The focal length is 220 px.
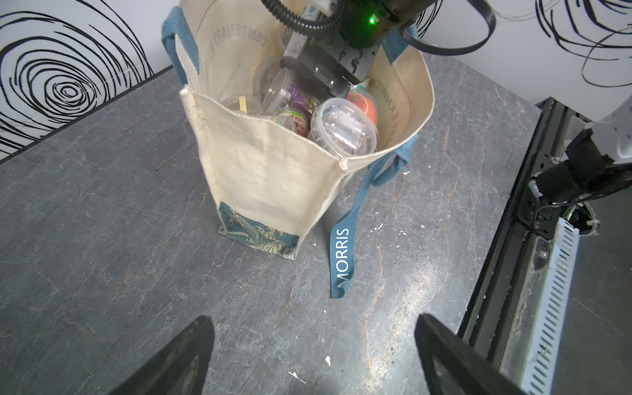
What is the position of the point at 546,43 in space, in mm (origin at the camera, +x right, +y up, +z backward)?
(552, 348, -524)

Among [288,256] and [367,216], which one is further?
[367,216]

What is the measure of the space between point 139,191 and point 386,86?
40.7cm

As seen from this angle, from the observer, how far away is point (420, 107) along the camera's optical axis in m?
0.241

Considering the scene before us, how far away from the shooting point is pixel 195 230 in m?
0.346

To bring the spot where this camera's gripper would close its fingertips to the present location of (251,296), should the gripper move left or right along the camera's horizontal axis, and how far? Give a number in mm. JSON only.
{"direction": "left", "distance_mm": 90}

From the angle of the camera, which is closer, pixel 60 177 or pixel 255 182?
pixel 255 182

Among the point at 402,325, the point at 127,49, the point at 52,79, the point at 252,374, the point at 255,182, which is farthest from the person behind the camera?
the point at 127,49

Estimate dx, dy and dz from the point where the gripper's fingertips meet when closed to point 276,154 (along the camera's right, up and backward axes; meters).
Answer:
(-0.029, 0.083, -0.076)

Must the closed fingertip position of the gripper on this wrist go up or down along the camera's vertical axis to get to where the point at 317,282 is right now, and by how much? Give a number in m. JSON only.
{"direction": "down", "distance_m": 0.067}

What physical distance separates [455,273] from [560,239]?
23.1cm

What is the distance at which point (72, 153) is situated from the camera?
37.3 centimetres

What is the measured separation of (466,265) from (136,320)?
501 mm

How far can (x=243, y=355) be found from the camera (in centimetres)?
28.9

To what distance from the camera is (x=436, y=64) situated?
1.927ft

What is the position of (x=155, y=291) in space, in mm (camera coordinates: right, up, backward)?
(-220, -119, -307)

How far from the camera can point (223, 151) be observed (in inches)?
7.40

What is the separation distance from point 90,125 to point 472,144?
75.8 centimetres

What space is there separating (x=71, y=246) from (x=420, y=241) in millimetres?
537

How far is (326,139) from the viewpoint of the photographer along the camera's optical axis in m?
0.195

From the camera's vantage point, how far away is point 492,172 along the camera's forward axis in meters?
0.462

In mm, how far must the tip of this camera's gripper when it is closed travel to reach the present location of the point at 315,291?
248

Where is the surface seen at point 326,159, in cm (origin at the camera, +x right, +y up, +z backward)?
(0.9, 2.6, -15.5)

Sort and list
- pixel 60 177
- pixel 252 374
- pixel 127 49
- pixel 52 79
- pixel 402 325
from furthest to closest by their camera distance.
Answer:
pixel 127 49 → pixel 52 79 → pixel 60 177 → pixel 402 325 → pixel 252 374

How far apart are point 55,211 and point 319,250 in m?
0.404

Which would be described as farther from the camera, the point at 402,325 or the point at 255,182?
the point at 402,325

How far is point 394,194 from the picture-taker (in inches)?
16.24
